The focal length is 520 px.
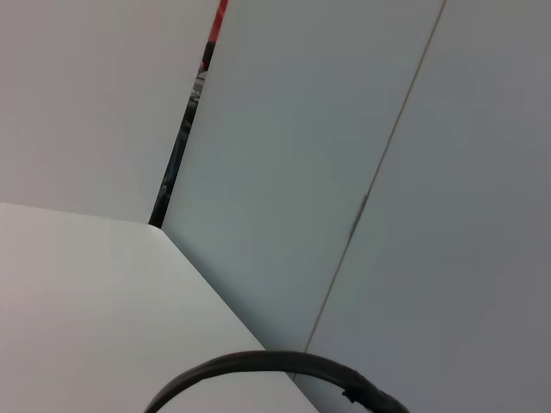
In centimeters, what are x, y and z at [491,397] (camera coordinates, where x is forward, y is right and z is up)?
(38.9, 15.5, -14.1)

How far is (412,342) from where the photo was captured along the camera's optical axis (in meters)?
0.450

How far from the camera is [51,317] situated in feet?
1.580

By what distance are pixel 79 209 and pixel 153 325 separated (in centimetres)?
30.1

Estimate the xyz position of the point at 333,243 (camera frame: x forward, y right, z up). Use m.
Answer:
(0.540, 0.054, -0.037)

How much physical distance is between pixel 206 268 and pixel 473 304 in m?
0.410

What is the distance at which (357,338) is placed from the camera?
1.638ft

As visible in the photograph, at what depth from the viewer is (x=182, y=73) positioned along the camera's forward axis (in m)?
0.762

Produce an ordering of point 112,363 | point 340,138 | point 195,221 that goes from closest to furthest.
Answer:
1. point 112,363
2. point 340,138
3. point 195,221

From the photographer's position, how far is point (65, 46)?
669 millimetres

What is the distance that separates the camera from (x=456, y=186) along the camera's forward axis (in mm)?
433

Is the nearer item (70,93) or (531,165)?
(531,165)

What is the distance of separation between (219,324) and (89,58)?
1.273ft

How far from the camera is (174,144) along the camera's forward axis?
0.798m

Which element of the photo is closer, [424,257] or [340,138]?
[424,257]

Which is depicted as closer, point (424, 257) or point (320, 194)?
point (424, 257)

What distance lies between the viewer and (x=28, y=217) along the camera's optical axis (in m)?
0.684

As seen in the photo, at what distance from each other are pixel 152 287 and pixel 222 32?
15.36 inches

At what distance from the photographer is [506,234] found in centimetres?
39.4

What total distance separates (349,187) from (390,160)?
0.056 m

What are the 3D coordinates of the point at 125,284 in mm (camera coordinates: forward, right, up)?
(599, -178, -88)

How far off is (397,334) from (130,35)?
0.518 meters

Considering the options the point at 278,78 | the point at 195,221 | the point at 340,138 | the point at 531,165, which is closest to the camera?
the point at 531,165
